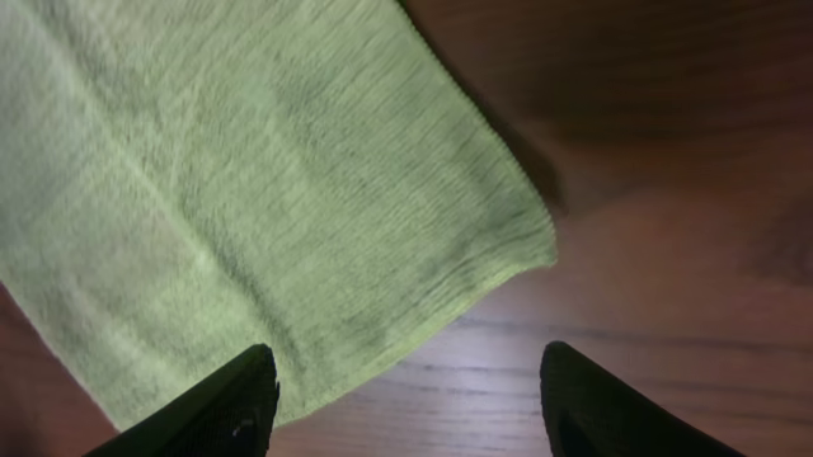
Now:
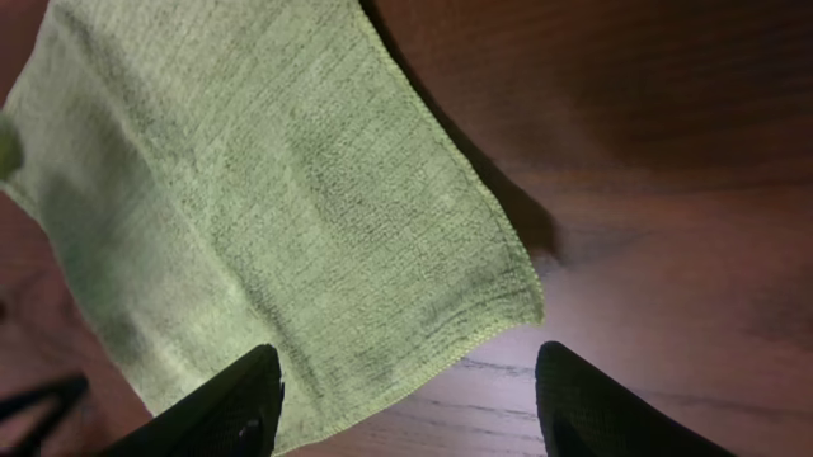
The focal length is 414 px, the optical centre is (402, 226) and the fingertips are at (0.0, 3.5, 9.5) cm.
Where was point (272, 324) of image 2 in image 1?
[249, 292]
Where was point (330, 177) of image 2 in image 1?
[320, 126]
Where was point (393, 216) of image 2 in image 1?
[389, 168]
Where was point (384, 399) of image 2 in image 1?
[376, 364]
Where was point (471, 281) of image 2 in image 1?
[477, 229]
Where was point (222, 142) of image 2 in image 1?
[193, 92]
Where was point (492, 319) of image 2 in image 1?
[503, 264]
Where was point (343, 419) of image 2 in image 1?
[329, 391]
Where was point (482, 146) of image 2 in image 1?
[485, 92]
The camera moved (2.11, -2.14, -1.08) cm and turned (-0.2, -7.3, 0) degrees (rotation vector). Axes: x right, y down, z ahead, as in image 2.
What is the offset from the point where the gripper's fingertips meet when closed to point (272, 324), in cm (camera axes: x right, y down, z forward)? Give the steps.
Match in image 1: (249, 292)
Lens distortion: small
Corrected for the turn = (249, 292) rotated by (0.2, 7.3, 0) degrees = (307, 288)
Disparity in y = 288 - 324 = -36 px
Pixels from centre = 288 - 226 = 62 px
Depth = (focal length * move down - pixels from centre * move ahead) / disparity = (414 * (-2.14) - 62 * (-1.08)) / (-36) = (-885.96 - (-66.96)) / (-36) = -819 / (-36) = 22.8 cm
Right of the camera = (x - centre x) * depth / focal length = (272 - 402) * 22.8 / 414 = -7.2 cm
Down from the camera = (y - centre y) * depth / focal length = (324 - 226) * 22.8 / 414 = 5.4 cm
Offset = (right, down, depth) - fingertips = (-7.2, 5.4, 22.8) - (0.0, 3.5, 9.5) = (-7.2, 1.9, 13.3) cm
Would closing now pinch that exact spot? no
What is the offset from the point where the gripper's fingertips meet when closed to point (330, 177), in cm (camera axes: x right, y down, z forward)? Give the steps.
Match in image 1: (320, 126)
Lens distortion: small
Corrected for the turn = (320, 126) rotated by (0.2, 7.3, 0) degrees = (374, 126)
Disparity in y = 126 - 177 = -51 px
Pixels from centre = 126 - 226 = -100 px
Depth = (focal length * move down - pixels from centre * move ahead) / disparity = (414 * (-2.14) - (-100) * (-1.08)) / (-51) = (-885.96 - 108) / (-51) = -993.96 / (-51) = 19.5 cm
Right of the camera = (x - centre x) * depth / focal length = (330 - 402) * 19.5 / 414 = -3.4 cm
Down from the camera = (y - centre y) * depth / focal length = (177 - 226) * 19.5 / 414 = -2.3 cm
Offset = (right, down, depth) - fingertips = (-3.4, -2.3, 19.5) - (0.0, 3.5, 9.5) = (-3.4, -5.8, 10.0) cm
Would closing now pinch that exact spot? no
